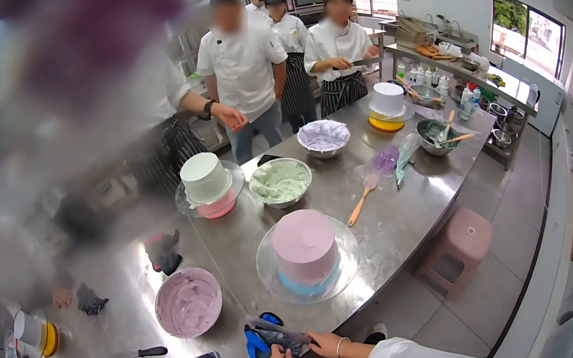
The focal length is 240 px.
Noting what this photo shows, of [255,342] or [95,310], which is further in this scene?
[95,310]

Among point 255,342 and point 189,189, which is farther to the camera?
point 189,189

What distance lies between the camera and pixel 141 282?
759 mm

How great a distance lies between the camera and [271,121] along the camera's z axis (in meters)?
1.773

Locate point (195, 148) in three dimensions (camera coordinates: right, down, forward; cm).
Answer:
(-47.4, -16.5, 120.6)

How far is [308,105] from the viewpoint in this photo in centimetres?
240.2

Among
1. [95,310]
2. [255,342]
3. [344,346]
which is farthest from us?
[95,310]

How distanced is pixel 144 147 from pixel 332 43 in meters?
1.125

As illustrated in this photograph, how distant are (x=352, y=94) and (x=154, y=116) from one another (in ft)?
3.678

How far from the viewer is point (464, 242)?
1.076 m

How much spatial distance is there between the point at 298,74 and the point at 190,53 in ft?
6.712

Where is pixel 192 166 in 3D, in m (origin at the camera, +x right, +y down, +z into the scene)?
(-0.344, -0.049, 0.852)

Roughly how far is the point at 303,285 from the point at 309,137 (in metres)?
0.720

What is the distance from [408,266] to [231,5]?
74.20 inches

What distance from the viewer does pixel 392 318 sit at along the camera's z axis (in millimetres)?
1224

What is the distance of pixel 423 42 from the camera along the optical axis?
82.25 inches

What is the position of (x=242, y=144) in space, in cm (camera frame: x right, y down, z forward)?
(-34.1, -27.1, 185.4)

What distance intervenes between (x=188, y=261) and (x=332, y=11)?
1376mm

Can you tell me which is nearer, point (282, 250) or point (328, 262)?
point (282, 250)

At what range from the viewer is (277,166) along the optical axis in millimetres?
990

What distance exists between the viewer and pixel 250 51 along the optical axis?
1.376 m

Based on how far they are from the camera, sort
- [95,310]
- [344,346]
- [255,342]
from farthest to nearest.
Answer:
[95,310]
[255,342]
[344,346]

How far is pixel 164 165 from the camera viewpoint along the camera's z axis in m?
1.035
